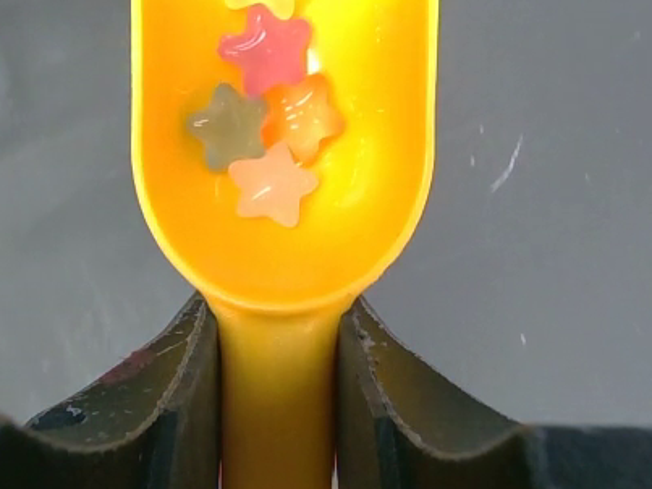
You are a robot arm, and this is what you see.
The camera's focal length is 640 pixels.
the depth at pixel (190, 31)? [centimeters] 12 centimeters from the camera.
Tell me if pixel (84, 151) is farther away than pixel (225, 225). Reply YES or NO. YES
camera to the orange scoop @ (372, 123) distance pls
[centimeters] The camera is 12 centimeters from the orange scoop @ (372, 123).
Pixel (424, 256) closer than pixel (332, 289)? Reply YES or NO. NO
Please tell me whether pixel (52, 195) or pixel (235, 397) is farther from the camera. Pixel (52, 195) sits farther back.
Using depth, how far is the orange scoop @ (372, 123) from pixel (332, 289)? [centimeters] Just about 3 centimeters.
